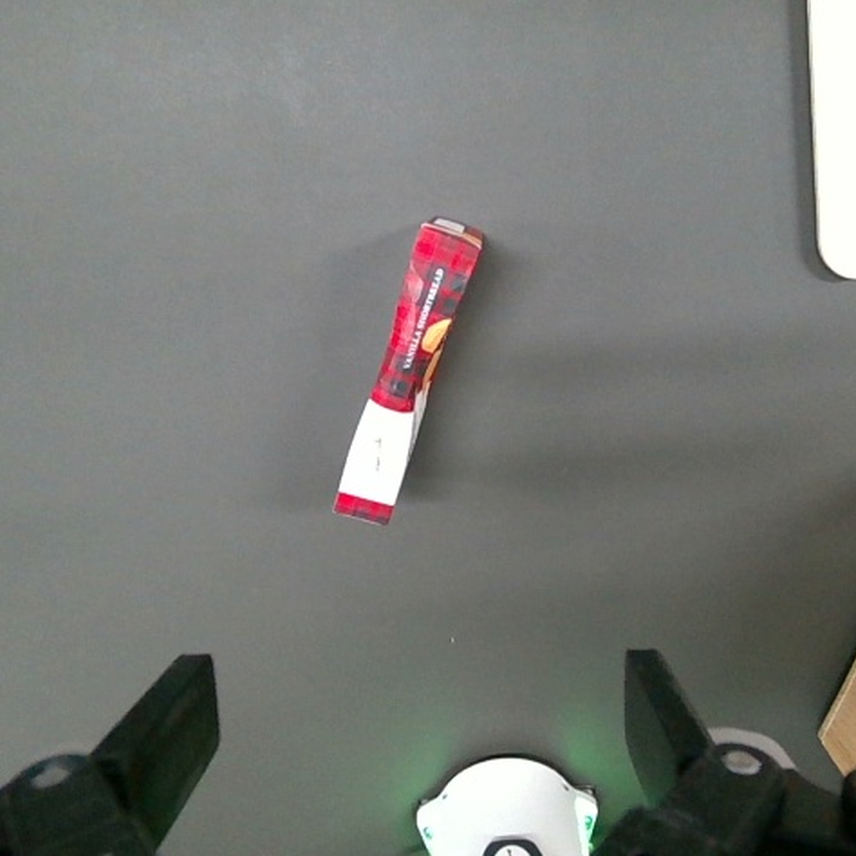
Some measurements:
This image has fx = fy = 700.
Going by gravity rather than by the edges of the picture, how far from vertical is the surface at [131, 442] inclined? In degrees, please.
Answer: Around 90 deg.
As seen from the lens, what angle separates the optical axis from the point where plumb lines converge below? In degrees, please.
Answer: Around 20 deg.
